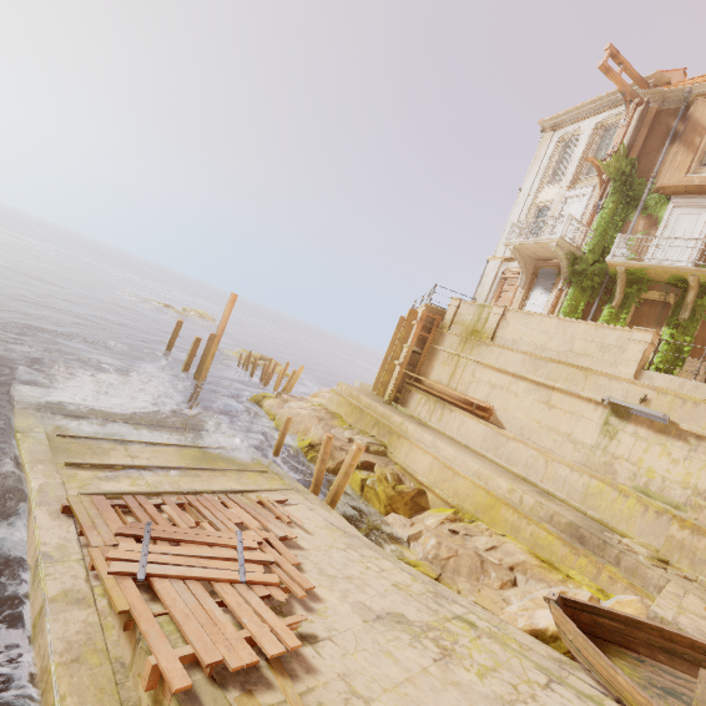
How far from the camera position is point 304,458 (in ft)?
51.9

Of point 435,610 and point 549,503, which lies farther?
point 549,503

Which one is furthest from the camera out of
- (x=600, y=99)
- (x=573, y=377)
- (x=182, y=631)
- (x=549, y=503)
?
(x=600, y=99)

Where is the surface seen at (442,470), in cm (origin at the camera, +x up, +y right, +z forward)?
(-406, 303, 1363)

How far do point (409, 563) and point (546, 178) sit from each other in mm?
22165

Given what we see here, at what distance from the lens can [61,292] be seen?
124ft

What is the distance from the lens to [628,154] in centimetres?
1903

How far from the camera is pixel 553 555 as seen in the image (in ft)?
33.6

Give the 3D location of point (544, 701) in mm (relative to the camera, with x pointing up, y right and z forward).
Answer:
(-4842, 2645, 5490)

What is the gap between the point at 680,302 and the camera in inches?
633

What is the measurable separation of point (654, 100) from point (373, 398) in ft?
60.7

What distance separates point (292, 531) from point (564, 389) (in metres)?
9.74

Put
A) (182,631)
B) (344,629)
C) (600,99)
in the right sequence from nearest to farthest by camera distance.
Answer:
(182,631) < (344,629) < (600,99)

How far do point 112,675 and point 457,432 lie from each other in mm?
13342

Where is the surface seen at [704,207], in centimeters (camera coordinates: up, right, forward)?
(577, 1403, 1655)

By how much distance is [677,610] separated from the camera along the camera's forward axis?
6954mm

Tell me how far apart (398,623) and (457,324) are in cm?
1336

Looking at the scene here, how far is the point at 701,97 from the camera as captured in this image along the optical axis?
56.4 feet

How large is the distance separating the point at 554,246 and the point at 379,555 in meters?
15.8

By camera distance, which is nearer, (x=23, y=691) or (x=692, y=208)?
(x=23, y=691)

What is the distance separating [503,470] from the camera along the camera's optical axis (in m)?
13.5

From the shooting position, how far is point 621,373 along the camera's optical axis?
40.1 ft

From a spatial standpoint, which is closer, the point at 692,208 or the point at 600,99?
the point at 692,208
